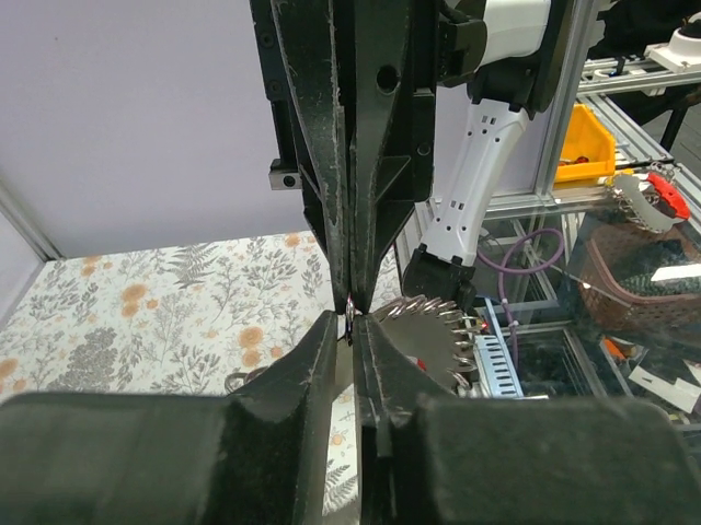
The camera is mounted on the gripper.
point (197, 292) or point (576, 106) nearer camera - point (197, 292)
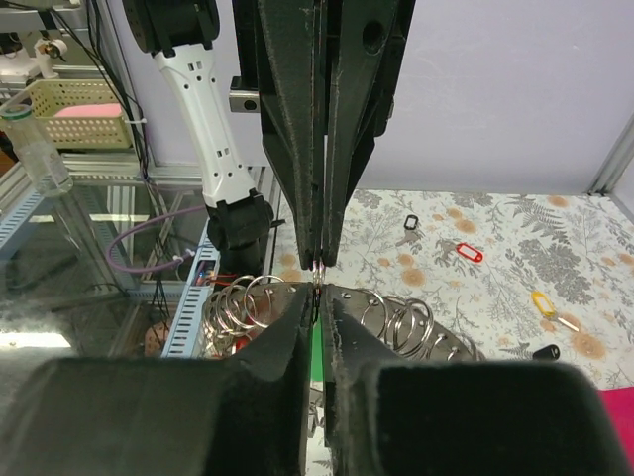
point (174, 210) or point (376, 293) nearer camera - point (376, 293)
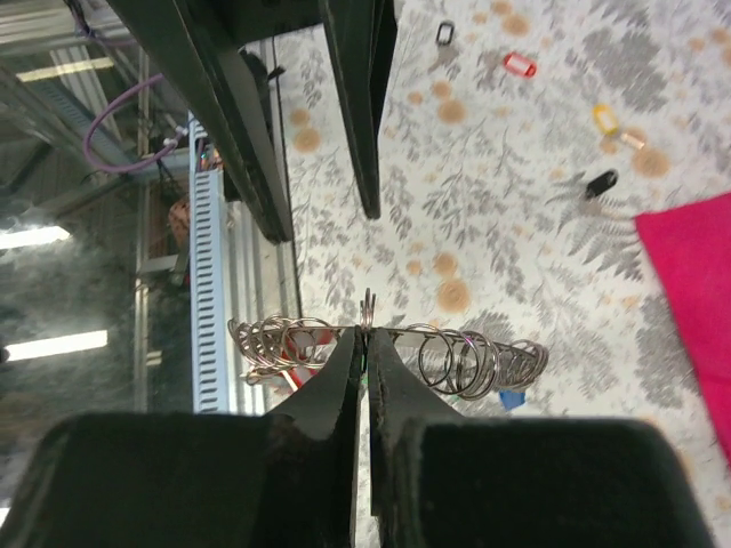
point (584, 362) or point (286, 434) nearer camera - point (286, 434)
